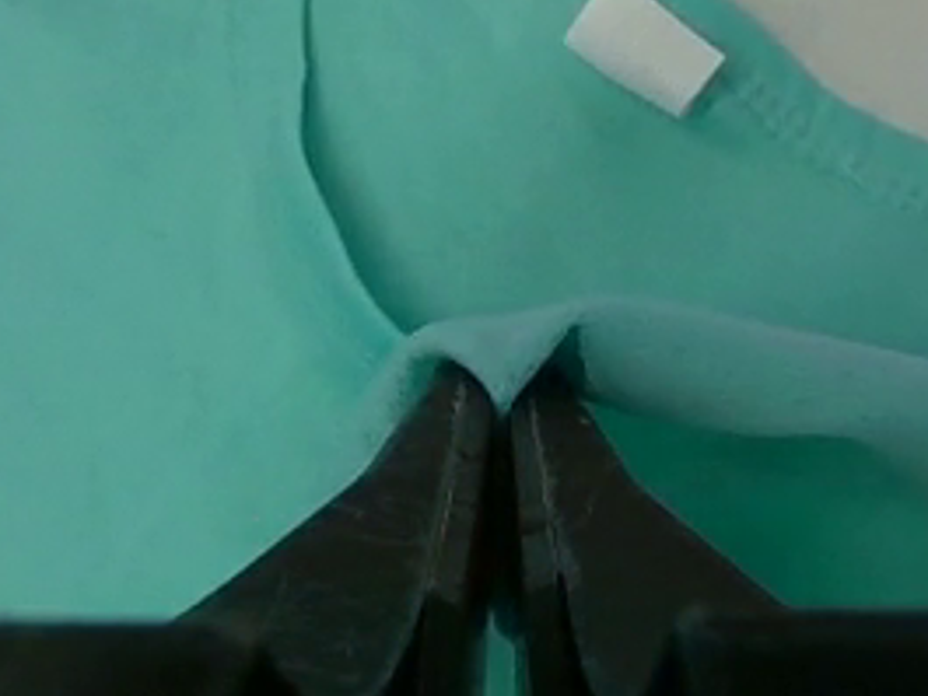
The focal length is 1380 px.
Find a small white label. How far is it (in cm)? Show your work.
Pixel: (642, 47)
Edge pixels: (581, 5), (707, 88)
Span in pixels = sqrt((707 - 581)^2 + (88 - 5)^2) = 151 px
True span ≈ 2.7 cm
Depth = focal length * true span / span in pixels = 1380 * 2.7 / 151 = 24.7 cm
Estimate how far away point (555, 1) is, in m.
0.247
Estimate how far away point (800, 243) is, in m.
0.225
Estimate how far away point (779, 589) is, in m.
0.198
